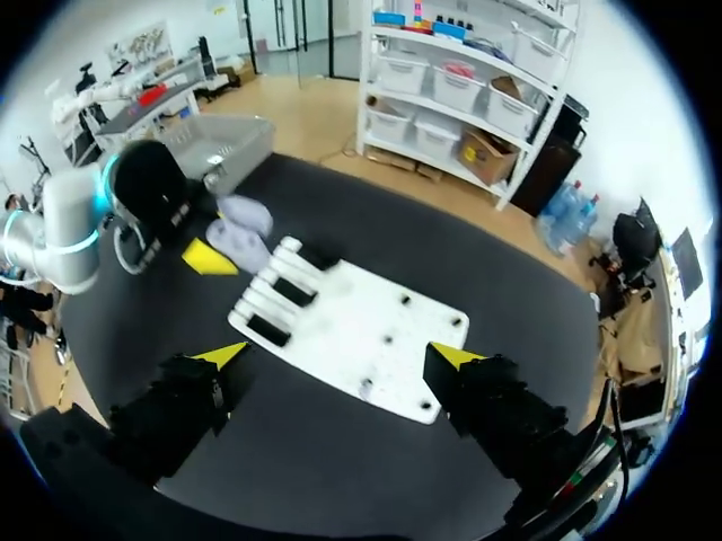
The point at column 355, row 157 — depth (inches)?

66 inches

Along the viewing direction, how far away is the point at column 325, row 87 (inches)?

98 inches

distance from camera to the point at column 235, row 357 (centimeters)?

8 centimeters

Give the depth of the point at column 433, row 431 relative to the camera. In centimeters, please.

23 centimeters

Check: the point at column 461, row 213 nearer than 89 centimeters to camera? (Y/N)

N

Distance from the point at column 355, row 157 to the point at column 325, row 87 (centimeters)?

174 centimeters

